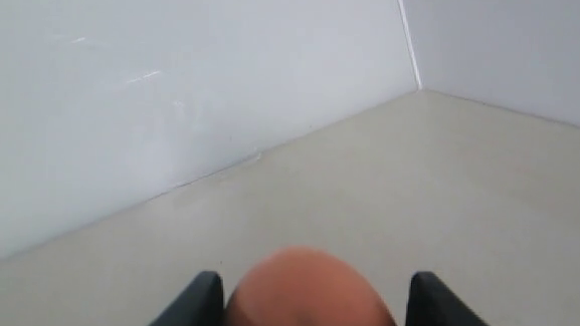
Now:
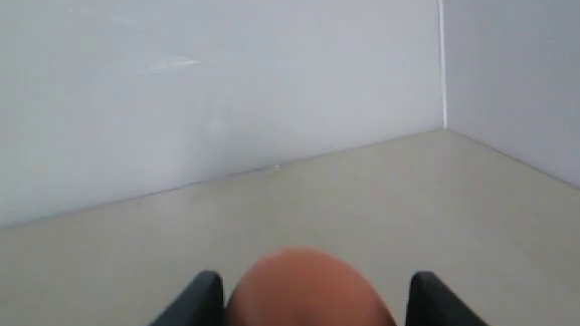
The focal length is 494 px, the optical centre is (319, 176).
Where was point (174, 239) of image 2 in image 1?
[167, 242]
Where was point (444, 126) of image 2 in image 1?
[420, 87]
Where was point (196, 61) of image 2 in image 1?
[160, 64]
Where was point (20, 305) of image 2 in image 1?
out of view
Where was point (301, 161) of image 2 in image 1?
[284, 147]
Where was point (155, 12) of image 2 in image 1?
[109, 22]
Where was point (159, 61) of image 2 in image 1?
[123, 70]
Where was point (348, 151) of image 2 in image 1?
[329, 129]
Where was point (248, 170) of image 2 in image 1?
[233, 164]
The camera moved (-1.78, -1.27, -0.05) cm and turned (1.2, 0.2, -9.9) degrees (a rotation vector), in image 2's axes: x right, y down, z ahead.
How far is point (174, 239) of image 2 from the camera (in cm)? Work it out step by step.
Same point in image 1: (167, 242)
Lens distortion: small
With the camera's turn undone = (167, 242) rotated by (-1.2, -0.2, 9.9) degrees = (155, 225)
Disparity in x = 155 - 174 = -19 px
Pixels from centre = 155 - 319 = -164 px
Depth = (focal length · move right - pixels from centre · move ahead) / disparity = (494 · (-1.78) - (-164) · (-0.05)) / (-19) = (-879.32 - 8.2) / (-19) = -887.52 / (-19) = 46.7 cm
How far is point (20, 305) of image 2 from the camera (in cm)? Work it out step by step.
Same point in image 1: out of view, so can't triangulate
Depth by eye ≈ 39.1 cm
